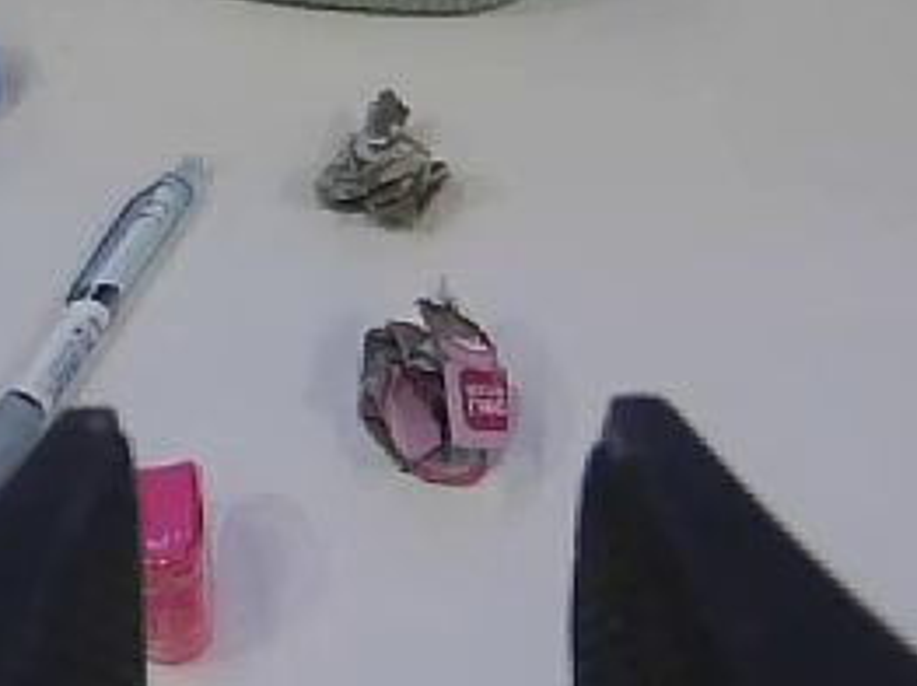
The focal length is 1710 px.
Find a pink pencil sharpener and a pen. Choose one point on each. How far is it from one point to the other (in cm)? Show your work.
Pink pencil sharpener: at (173, 533), depth ≈ 37.0 cm
Pen: at (141, 229), depth ≈ 47.5 cm
Gap in the image plane ≈ 6.1 cm
Depth gap = 47.5 − 37.0 = 10.5 cm
Total distance = √(gap in the image plane² + depth gap²) = √(6.1² + 10.5²) = 12.1 cm
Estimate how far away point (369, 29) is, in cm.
54.9
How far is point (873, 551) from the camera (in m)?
0.405
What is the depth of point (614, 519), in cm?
10.4
